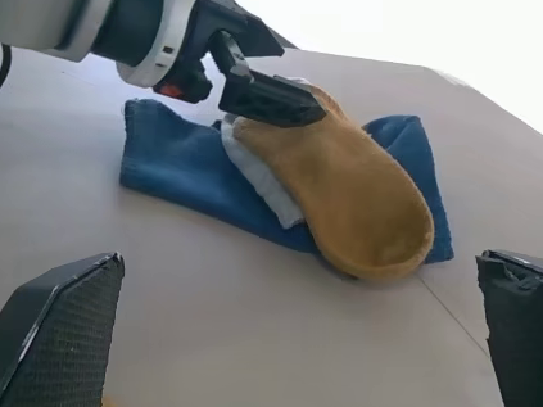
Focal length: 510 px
1. What's the z-distance of the surface at x=375, y=335 from the camera?
The camera is 26.6 cm from the surface at x=375, y=335.
2. What's the z-distance of the surface at x=181, y=93 from the camera?
The camera is 30.4 cm from the surface at x=181, y=93.
3. What's the z-distance of the surface at x=272, y=172 from the camera?
The camera is 32.7 cm from the surface at x=272, y=172.
4. What's the z-distance of the surface at x=44, y=233 from the camera?
The camera is 25.8 cm from the surface at x=44, y=233.
5. What's the z-distance of the surface at x=453, y=221 from the camera?
The camera is 39.1 cm from the surface at x=453, y=221.
6. What's the z-distance of the surface at x=354, y=365 from the camera?
The camera is 24.4 cm from the surface at x=354, y=365.
7. Estimate how far the surface at x=354, y=365 lies from the surface at x=44, y=233 in the physical scene.
Close to 17.2 cm.
8. The surface at x=172, y=180 is how far from the camera?
That's 31.8 cm.
